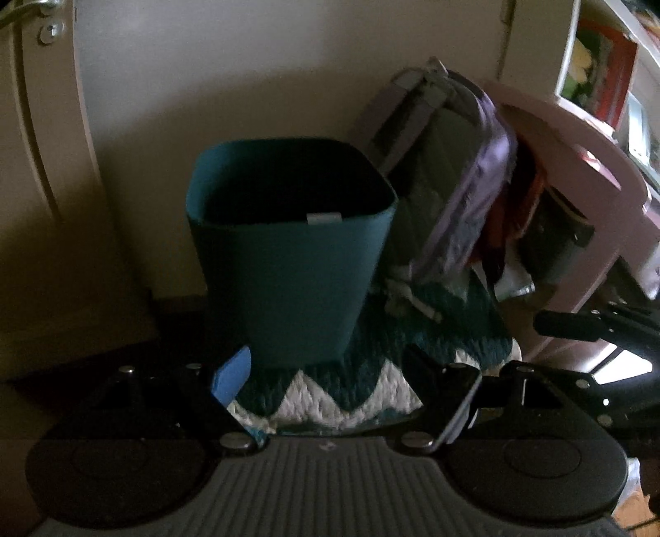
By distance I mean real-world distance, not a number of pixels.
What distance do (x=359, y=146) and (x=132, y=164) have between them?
0.520 metres

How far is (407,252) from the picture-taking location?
539 millimetres

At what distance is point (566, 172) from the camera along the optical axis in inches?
18.46

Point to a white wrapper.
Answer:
[324, 217]

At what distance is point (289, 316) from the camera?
36.3 centimetres

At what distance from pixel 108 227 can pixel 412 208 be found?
0.659 meters

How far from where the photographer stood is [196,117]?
570 millimetres

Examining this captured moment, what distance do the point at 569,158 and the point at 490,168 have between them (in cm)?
22.4

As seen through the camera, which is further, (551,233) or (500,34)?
(551,233)

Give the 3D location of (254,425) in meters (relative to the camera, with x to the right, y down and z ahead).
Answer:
(-0.123, 0.255, 0.476)

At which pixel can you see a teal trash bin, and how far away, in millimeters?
(297, 264), 300 millimeters

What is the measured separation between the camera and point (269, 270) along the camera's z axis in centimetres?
29.7

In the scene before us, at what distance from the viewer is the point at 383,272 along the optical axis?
0.566m

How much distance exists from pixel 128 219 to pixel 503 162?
86.9cm

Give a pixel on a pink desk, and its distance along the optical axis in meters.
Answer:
(578, 165), 0.434 meters

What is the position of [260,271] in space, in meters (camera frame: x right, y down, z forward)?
(-0.063, -0.004, 0.295)

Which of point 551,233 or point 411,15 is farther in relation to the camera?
point 551,233

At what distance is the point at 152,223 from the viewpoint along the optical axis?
2.363 ft

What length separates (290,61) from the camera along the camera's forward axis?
0.532 metres

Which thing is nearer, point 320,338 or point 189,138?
point 320,338
